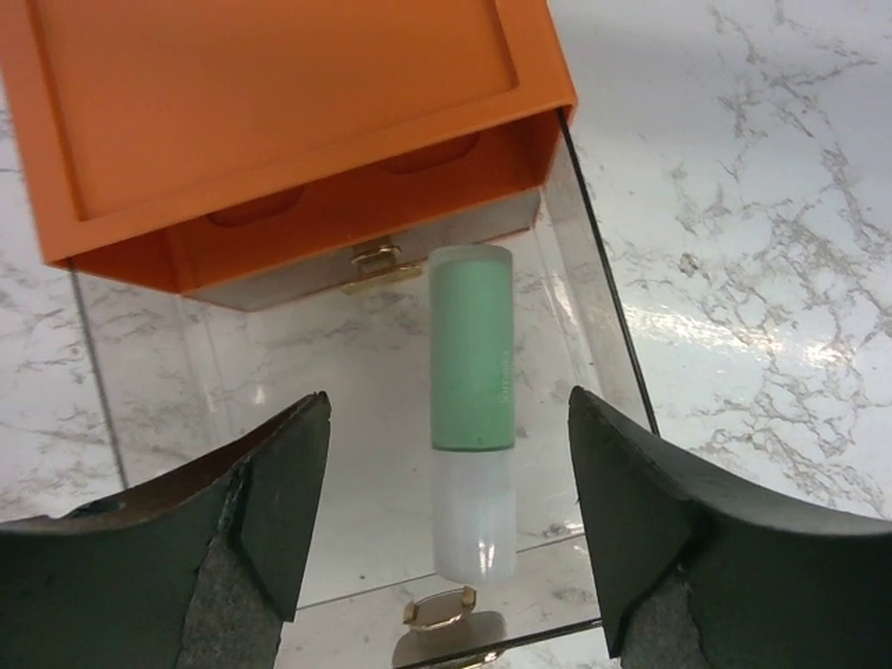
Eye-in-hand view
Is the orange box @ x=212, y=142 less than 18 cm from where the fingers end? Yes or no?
yes
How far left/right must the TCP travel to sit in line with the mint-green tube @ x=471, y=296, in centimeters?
right 0.8 cm
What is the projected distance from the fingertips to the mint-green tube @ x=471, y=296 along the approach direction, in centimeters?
around 5.1 cm
